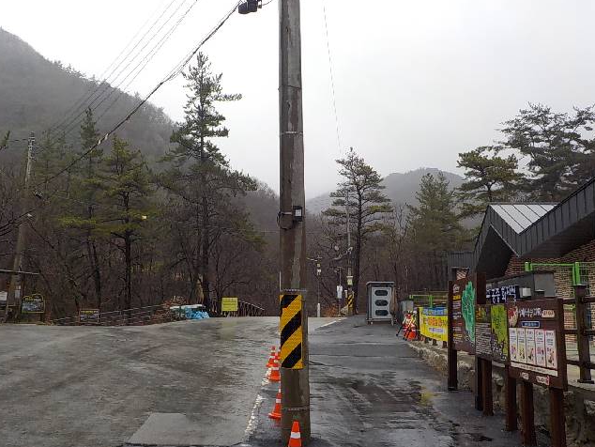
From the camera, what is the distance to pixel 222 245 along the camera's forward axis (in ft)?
194

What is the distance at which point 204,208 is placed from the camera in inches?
1817

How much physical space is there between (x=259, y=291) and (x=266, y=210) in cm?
1080

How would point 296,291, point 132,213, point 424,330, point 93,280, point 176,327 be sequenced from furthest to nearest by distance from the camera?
point 93,280
point 132,213
point 176,327
point 424,330
point 296,291

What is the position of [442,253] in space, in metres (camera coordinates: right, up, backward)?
(16.06, -3.28, -60.93)

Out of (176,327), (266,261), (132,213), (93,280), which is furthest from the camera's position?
(266,261)

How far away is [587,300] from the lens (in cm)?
645

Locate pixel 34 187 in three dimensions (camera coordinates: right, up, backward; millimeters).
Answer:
(-15179, 2083, -31360)

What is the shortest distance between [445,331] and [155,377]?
892cm

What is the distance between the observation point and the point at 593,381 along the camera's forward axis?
676cm

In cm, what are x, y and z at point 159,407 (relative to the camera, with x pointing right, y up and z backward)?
(-214, -283, -841)

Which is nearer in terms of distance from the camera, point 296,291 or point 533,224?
point 296,291

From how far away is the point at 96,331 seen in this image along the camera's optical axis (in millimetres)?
18980

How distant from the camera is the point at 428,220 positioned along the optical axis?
209ft

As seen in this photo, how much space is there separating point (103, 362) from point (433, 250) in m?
52.9

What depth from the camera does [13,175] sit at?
1729 inches

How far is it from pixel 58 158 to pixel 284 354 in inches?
2159

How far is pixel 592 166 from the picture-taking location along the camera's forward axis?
49.1m

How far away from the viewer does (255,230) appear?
48008 mm

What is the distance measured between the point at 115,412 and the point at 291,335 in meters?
3.04

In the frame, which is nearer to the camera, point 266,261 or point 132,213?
point 132,213

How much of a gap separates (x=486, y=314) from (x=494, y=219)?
13871 mm

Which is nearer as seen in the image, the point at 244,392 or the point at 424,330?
the point at 244,392
